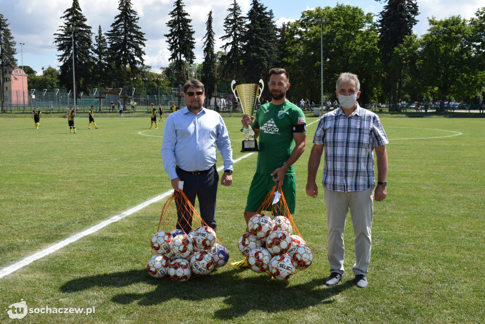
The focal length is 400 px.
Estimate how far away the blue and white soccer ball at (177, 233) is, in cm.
458.2
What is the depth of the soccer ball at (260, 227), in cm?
435.2
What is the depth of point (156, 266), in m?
4.414
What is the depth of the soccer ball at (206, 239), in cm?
445.7
